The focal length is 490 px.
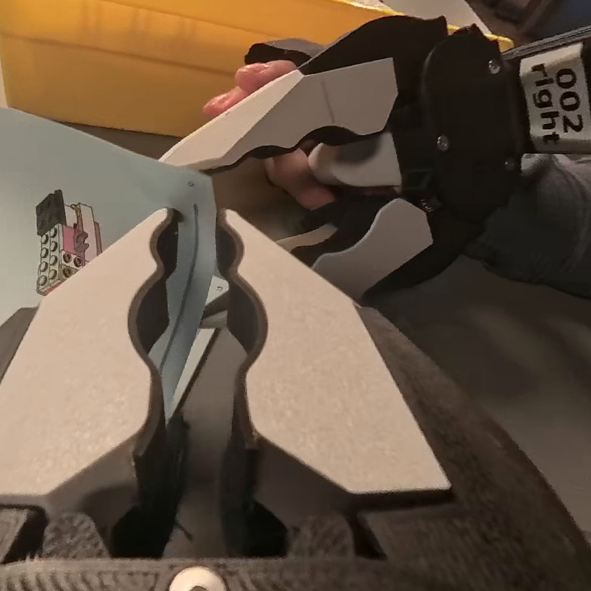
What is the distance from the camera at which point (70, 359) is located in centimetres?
7.9

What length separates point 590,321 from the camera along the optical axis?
1.083 ft

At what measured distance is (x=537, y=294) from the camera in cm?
32.7

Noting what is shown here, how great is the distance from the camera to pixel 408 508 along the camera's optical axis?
2.71 inches

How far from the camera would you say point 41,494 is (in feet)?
0.197

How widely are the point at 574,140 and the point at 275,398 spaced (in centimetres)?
17.9

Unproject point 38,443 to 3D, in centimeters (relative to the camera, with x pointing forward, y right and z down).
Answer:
(6.5, -3.7, 2.1)

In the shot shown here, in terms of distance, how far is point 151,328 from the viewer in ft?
0.322

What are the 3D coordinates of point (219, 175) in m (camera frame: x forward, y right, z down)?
(0.283, -0.047, -0.071)

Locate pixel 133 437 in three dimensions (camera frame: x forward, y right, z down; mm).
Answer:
(69, -24, 20)

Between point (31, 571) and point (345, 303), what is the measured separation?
69 millimetres

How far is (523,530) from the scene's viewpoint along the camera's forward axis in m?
0.069

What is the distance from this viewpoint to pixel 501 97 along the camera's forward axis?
0.214m

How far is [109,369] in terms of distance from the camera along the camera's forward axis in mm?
78
